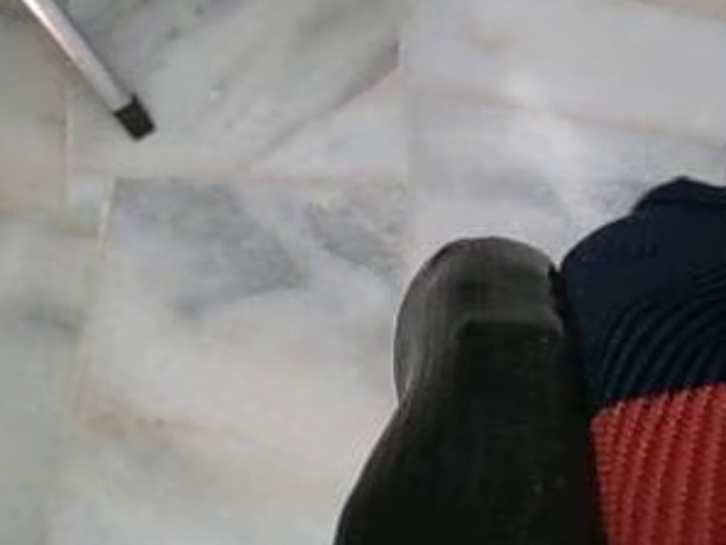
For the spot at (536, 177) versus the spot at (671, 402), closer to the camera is the spot at (671, 402).
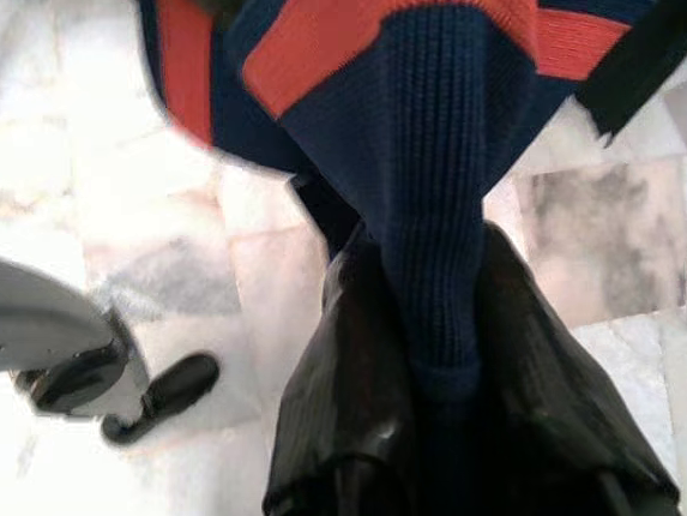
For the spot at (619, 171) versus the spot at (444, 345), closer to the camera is the spot at (444, 345).
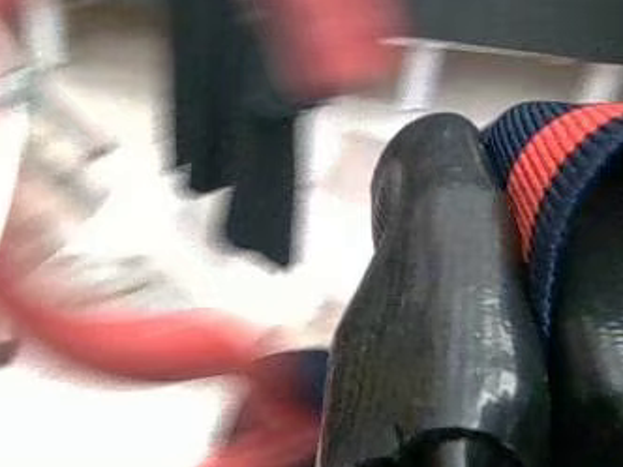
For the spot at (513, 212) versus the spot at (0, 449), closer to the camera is the spot at (513, 212).
